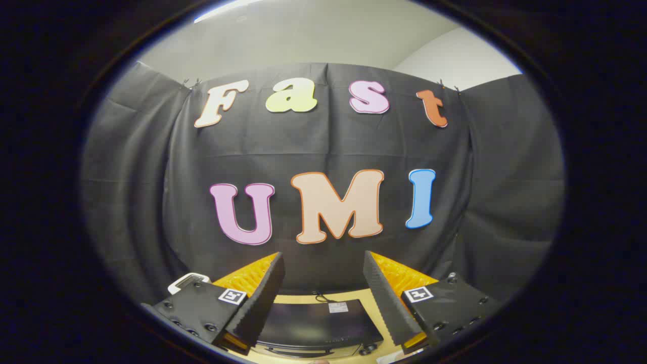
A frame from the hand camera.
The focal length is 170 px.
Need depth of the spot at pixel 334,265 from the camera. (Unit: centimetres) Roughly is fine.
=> 61 cm
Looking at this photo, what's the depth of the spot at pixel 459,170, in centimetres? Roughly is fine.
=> 68 cm
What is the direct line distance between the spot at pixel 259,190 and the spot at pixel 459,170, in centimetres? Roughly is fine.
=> 99 cm
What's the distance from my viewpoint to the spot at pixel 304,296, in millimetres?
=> 605 mm
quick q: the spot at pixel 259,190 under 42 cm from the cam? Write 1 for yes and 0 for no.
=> 0
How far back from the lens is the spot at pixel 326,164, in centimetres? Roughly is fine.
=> 62 cm
